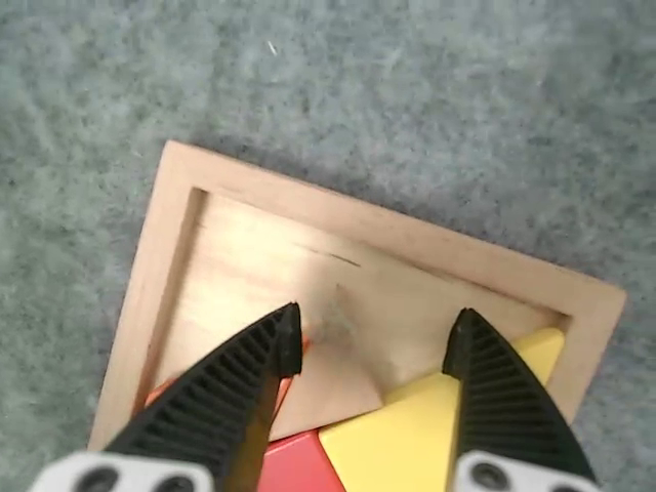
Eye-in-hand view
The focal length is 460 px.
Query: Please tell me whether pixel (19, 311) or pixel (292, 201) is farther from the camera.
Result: pixel (19, 311)
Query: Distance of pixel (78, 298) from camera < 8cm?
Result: No.
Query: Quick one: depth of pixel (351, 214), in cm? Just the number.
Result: 13.7
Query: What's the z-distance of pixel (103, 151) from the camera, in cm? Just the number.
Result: 15.8
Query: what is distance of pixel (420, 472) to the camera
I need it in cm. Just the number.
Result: 14.0
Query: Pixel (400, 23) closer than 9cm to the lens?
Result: No.
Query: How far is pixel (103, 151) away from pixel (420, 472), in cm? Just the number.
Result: 14.5
